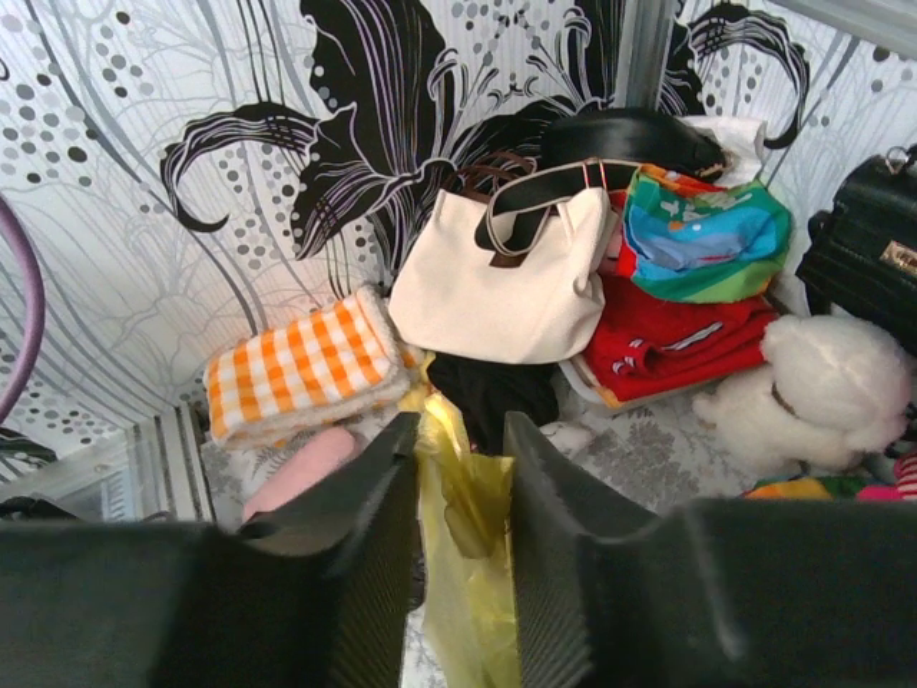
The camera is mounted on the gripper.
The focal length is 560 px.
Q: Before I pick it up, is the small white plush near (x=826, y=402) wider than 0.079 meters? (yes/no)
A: yes
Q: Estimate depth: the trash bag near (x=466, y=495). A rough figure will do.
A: 0.13 meters
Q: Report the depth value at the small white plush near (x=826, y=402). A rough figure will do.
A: 0.51 meters
